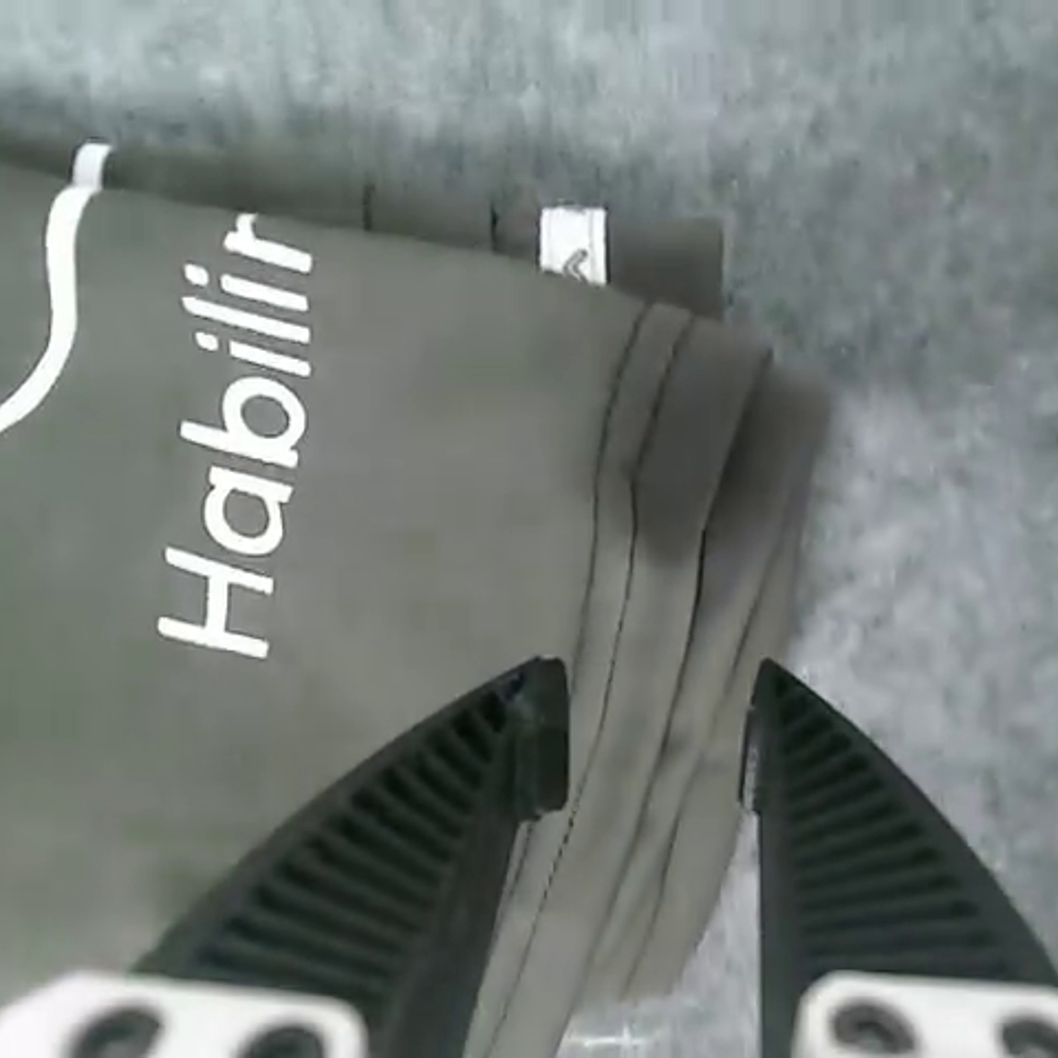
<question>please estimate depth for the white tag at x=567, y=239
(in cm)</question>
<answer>16.8 cm</answer>
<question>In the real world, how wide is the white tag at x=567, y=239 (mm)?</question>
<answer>12 mm</answer>
